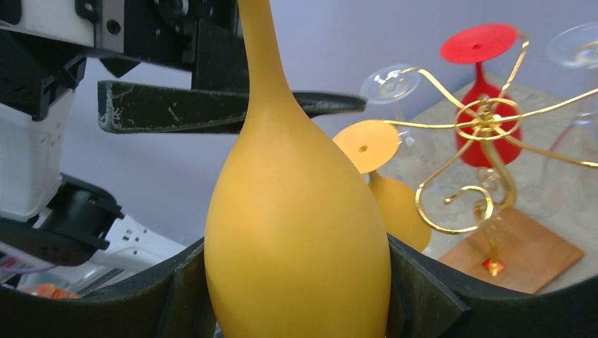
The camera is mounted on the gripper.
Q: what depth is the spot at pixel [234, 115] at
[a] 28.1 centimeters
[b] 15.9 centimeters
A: b
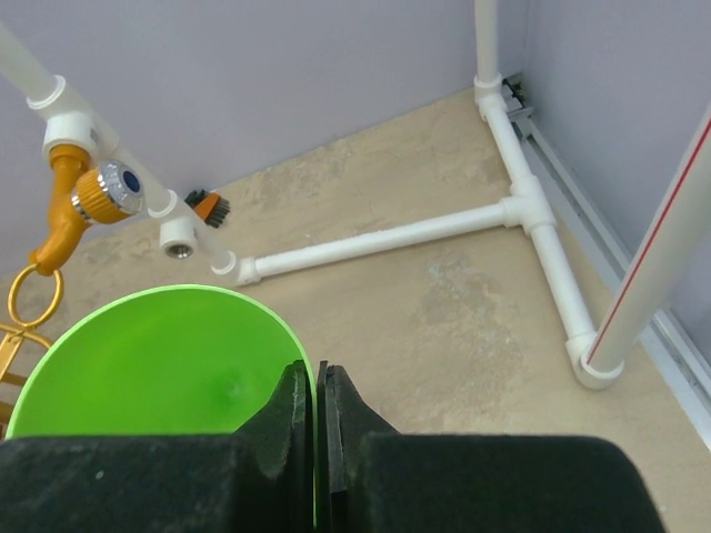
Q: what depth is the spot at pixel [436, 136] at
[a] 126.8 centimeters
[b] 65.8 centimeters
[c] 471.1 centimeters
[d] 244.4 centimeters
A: b
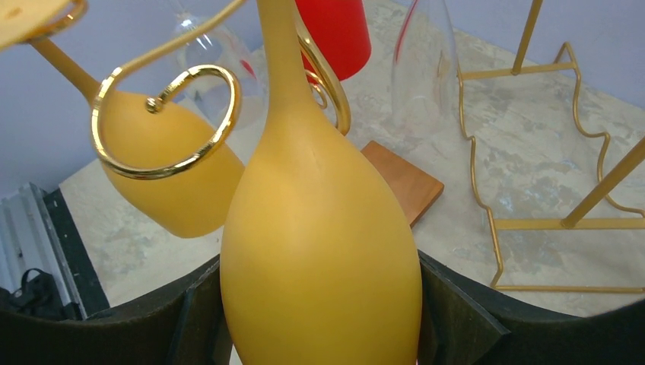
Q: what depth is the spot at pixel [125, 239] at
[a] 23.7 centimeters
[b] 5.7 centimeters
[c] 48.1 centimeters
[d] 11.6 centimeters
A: c
